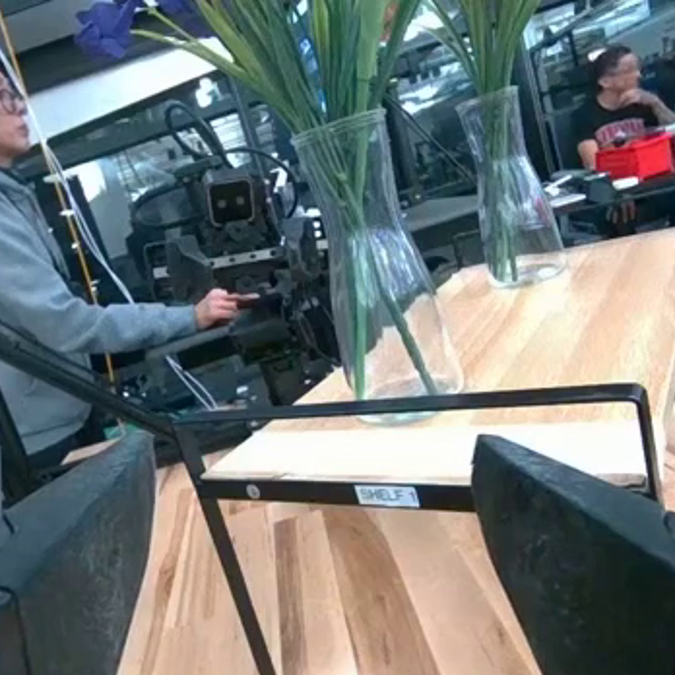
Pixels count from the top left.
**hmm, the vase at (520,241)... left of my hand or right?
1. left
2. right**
2.

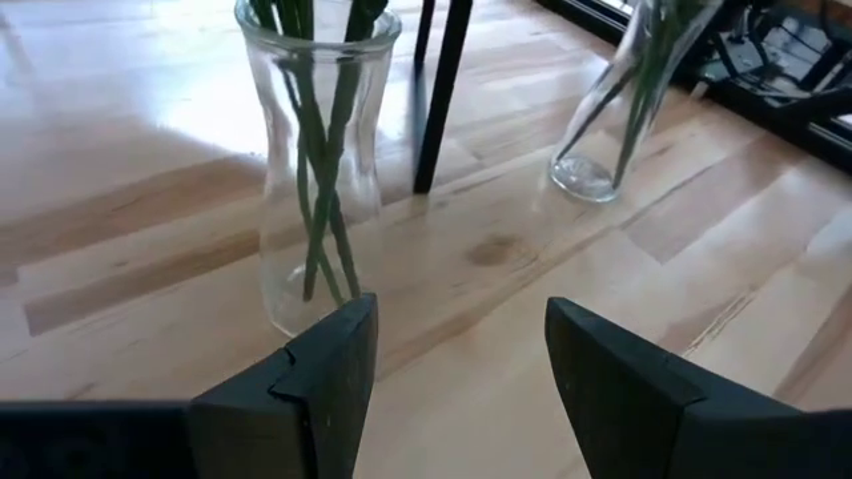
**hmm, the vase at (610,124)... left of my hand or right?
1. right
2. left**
1.

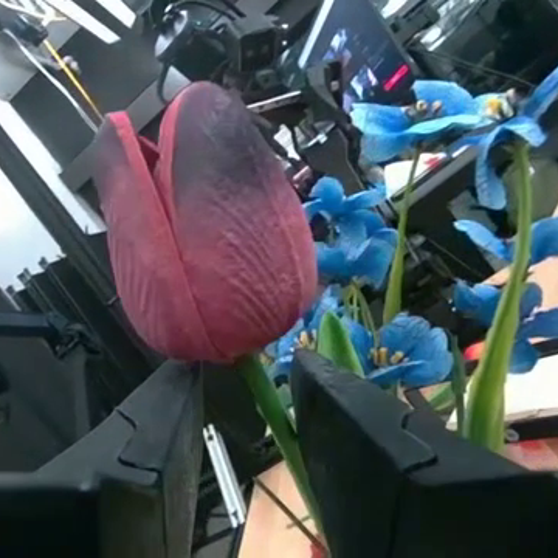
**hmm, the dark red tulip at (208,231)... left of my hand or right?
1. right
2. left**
2.

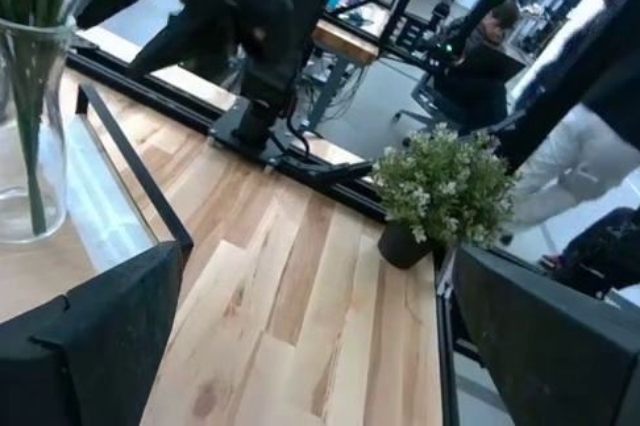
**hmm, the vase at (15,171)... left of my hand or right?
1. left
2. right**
1.

